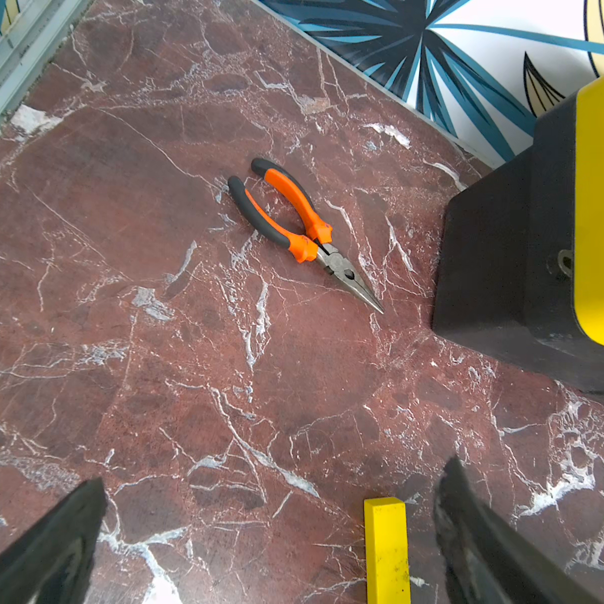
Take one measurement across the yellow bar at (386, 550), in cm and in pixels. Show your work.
Actual size ~ 3.3 cm
Endpoints: (366, 551), (407, 550)
Apparent size = sqrt((407 - 366)**2 + (551 - 550)**2) = 41 px
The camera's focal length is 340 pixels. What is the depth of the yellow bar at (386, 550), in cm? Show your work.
Distance = focal length * actual size / apparent size = 340 * 3.3 / 41 = 27.4 cm
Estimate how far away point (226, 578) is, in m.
0.234
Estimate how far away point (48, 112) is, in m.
0.253
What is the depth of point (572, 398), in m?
0.367
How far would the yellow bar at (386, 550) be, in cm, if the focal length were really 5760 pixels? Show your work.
Distance = focal length * actual size / apparent size = 5760 * 3.3 / 41 = 463.6 cm
